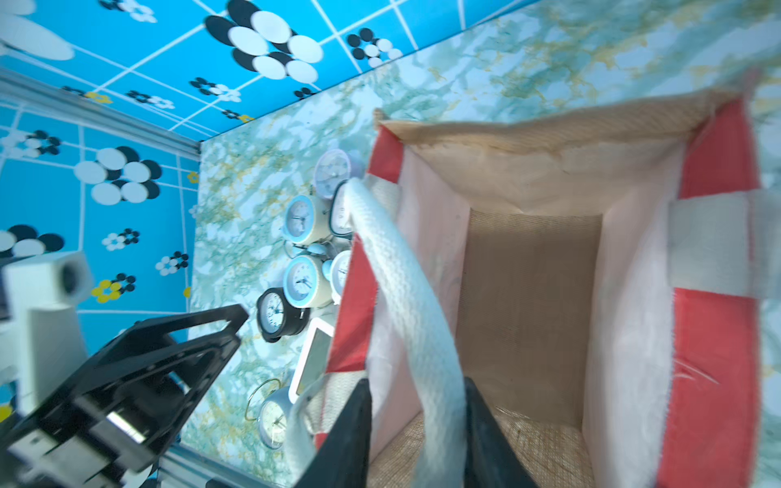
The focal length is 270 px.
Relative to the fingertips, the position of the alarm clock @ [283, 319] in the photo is higher.
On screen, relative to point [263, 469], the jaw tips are higher.
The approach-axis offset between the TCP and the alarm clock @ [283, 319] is 288 mm.
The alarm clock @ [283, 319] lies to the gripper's left.
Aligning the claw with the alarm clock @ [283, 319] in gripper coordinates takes 204 mm to the left and 227 mm down.
